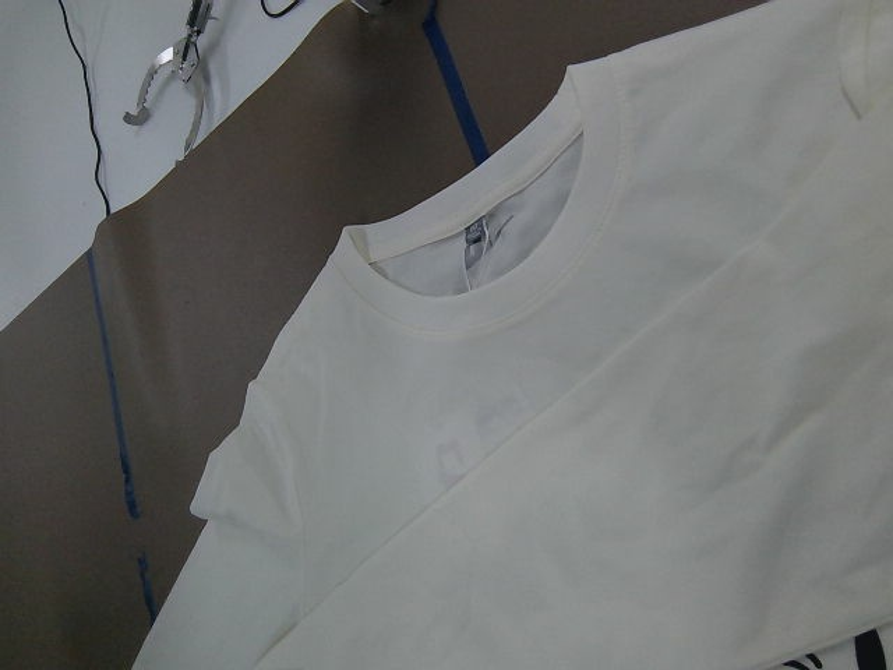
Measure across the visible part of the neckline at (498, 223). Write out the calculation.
Physical size ≈ 17.4 cm
Edge pixels: (378, 310), (621, 135)
Apparent size = sqrt((621 - 378)^2 + (310 - 135)^2) = 299 px
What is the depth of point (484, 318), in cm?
36.0
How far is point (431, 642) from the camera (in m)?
0.360
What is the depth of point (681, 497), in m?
0.292
